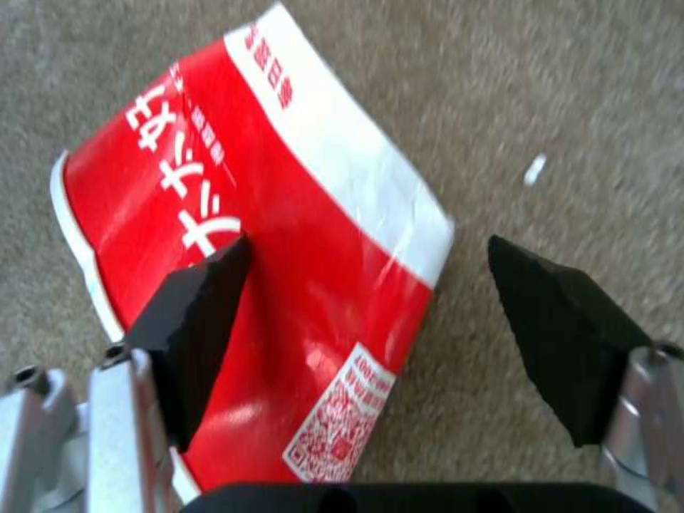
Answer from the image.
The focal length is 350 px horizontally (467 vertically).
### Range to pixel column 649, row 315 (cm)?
12.4 centimetres

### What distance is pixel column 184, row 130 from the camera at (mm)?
143 millimetres

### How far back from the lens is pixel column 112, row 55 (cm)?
16.4 centimetres

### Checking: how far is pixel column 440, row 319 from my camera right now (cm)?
13.0 centimetres

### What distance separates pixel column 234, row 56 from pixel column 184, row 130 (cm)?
3.1 centimetres

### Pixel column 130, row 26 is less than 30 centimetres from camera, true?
Yep

